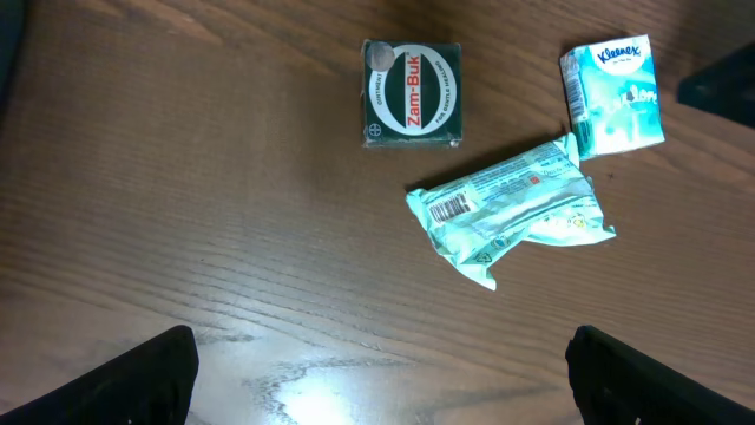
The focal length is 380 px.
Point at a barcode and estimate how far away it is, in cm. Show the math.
Pixel: (452, 207)
Edge pixels: (433, 215), (467, 201)
Size in pixels = √((467 − 433)² + (215 − 201)²) = 37 px
True size ≈ 2.3 cm
Depth = focal length × true size / size in pixels = 380 × 2.3 / 37 = 23.6 cm
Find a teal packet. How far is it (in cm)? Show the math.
Pixel: (606, 69)
Edge pixels: (603, 43), (622, 150)
Size in pixels = √((622 − 603)² + (150 − 43)²) = 109 px
True size ≈ 7.3 cm
Depth = focal length × true size / size in pixels = 380 × 7.3 / 109 = 25.4 cm
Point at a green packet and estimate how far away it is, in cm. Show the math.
Pixel: (525, 200)
Edge pixels: (435, 247), (590, 183)
Size in pixels = √((590 − 435)² + (247 − 183)²) = 168 px
True size ≈ 10.7 cm
Depth = focal length × true size / size in pixels = 380 × 10.7 / 168 = 24.2 cm
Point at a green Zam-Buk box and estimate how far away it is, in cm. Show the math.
Pixel: (413, 70)
Edge pixels: (412, 44), (412, 146)
Size in pixels = 146 − 44 = 102 px
True size ≈ 6.3 cm
Depth = focal length × true size / size in pixels = 380 × 6.3 / 102 = 23.5 cm
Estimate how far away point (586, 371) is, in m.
0.09
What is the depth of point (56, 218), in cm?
23.4
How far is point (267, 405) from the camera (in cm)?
25.6
